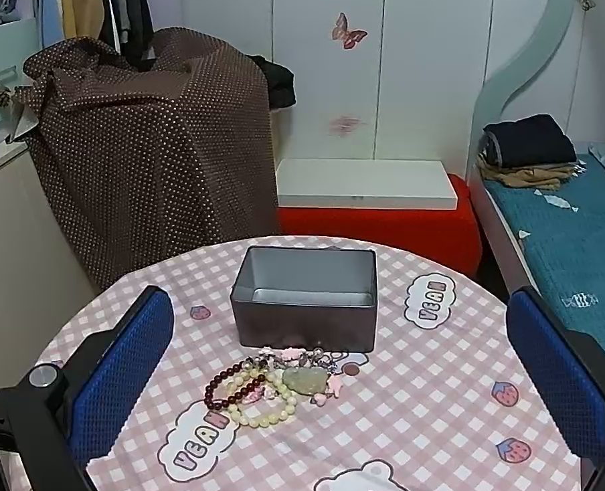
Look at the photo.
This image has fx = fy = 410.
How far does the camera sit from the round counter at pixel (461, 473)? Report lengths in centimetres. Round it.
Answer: 29 centimetres
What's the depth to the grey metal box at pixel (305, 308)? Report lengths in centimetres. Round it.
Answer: 39 centimetres
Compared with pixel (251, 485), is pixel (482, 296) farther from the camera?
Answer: yes
